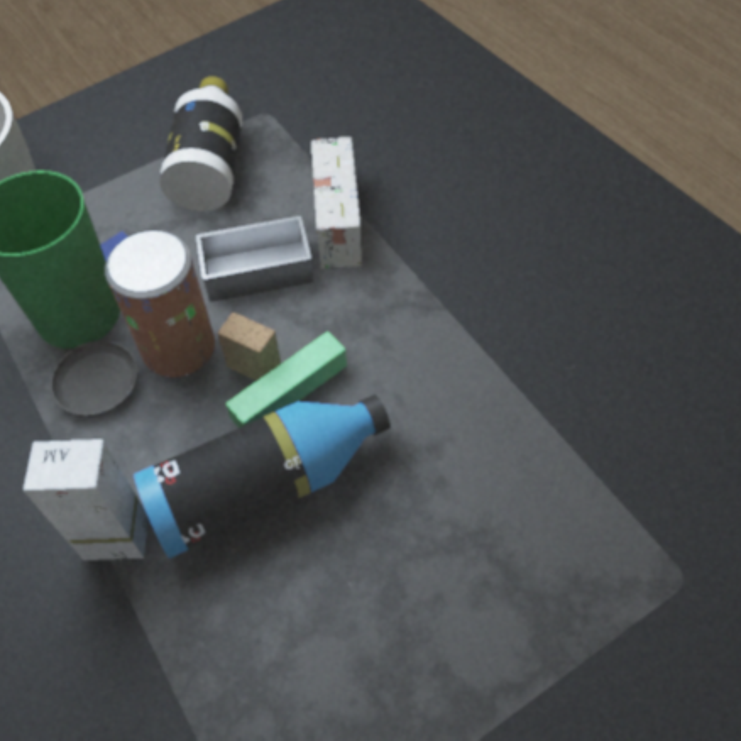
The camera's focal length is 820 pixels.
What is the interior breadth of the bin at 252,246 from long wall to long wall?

2in

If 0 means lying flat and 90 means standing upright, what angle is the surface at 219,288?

90 deg

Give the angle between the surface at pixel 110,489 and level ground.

90 deg

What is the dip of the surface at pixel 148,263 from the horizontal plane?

0 deg

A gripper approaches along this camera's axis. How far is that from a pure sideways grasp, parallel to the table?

58 deg

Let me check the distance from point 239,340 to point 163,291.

3in

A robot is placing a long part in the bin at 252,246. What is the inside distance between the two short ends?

4in

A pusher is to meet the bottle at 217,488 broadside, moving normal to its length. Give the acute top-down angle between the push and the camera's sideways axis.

64 deg

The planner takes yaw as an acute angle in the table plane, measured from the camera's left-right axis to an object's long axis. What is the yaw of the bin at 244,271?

13 deg

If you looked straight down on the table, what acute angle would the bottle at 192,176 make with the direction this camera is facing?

2 deg

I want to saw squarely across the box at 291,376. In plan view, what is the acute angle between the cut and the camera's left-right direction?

50 deg

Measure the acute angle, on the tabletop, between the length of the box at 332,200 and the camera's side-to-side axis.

85 deg

